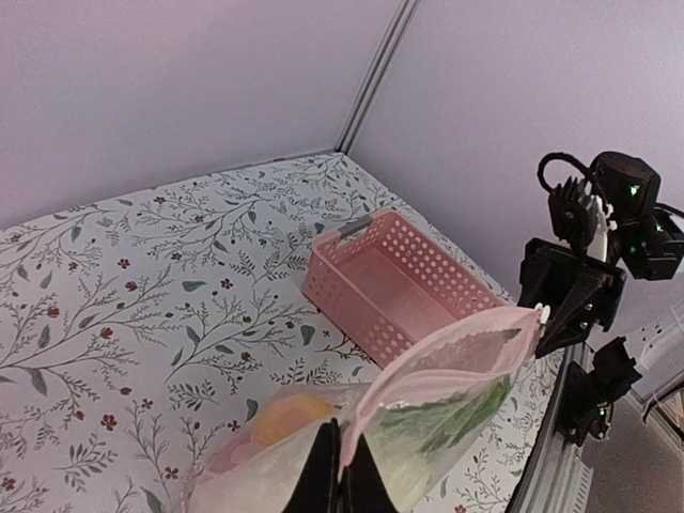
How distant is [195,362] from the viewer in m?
0.37

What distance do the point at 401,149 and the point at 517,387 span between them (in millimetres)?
588

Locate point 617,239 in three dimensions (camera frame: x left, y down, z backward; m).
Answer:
(-0.280, -0.012, -0.293)

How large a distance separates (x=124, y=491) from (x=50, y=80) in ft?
1.50

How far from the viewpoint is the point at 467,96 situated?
2.319ft

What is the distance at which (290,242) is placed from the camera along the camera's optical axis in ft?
1.89

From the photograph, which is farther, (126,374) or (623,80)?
(623,80)

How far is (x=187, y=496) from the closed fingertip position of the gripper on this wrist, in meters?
0.28

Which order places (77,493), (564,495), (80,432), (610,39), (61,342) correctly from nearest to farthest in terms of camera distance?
(77,493)
(80,432)
(61,342)
(564,495)
(610,39)

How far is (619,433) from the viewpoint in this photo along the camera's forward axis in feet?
1.71

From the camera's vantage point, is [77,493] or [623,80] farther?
[623,80]

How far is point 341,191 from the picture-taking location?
74.7 cm

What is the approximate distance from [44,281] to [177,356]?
0.662 feet

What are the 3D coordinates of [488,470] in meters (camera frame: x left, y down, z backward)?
(-0.197, 0.288, -0.392)

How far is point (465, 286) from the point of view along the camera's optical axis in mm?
561

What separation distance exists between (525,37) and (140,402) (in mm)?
870

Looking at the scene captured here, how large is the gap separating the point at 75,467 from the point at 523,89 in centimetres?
90.6

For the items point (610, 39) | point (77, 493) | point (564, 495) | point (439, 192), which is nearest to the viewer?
point (77, 493)

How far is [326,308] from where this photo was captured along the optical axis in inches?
19.00

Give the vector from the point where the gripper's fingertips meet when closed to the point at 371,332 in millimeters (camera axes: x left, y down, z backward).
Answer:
(-40, 49, -351)

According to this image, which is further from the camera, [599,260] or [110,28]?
[110,28]

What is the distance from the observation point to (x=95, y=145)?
42.6cm

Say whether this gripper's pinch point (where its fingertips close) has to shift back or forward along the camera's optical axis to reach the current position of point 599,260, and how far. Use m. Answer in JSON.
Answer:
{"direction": "forward", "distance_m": 0.166}

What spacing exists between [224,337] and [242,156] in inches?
15.98

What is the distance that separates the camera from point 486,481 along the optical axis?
14.92 inches

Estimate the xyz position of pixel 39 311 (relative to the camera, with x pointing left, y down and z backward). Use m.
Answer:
(0.347, 0.069, -0.319)

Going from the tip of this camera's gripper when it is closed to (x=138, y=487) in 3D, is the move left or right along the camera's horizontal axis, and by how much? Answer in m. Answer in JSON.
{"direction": "left", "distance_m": 0.183}
